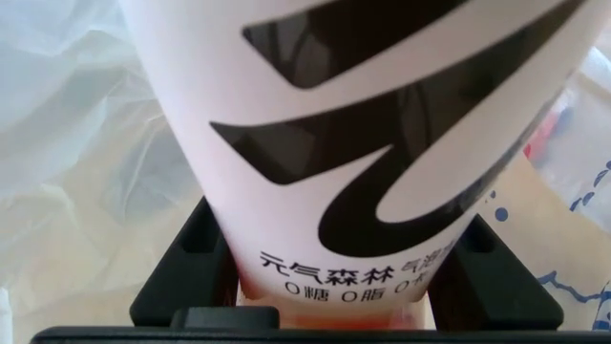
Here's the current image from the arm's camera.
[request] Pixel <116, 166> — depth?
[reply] It's 148 millimetres away.
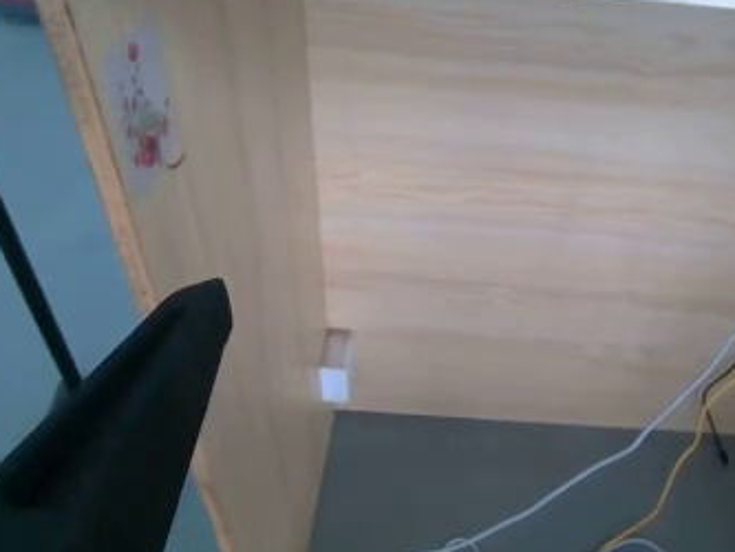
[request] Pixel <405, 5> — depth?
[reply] It's 776 millimetres away.
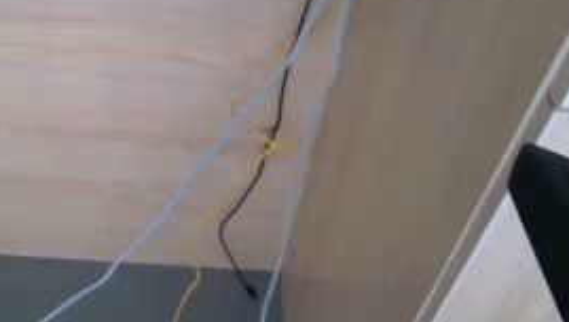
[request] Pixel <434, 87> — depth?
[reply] It's 611 millimetres away.
